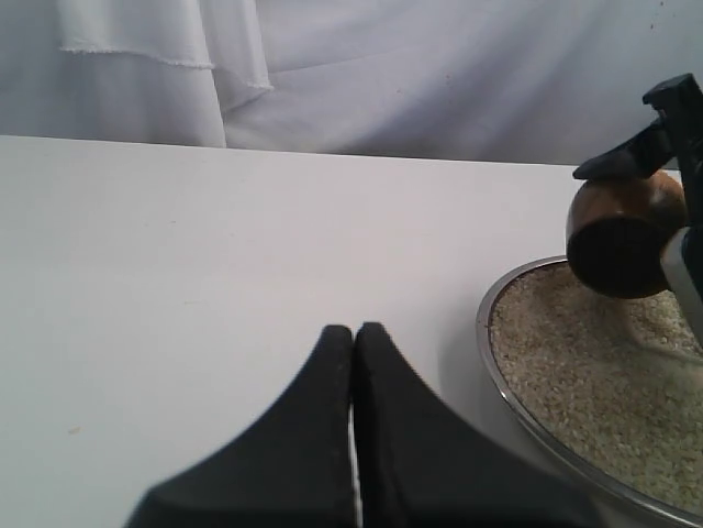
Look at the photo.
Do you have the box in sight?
no
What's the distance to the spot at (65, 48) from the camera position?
about 648 millimetres
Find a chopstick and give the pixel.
I can't find the chopstick in this picture.
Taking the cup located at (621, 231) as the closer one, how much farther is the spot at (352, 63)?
about 385 millimetres
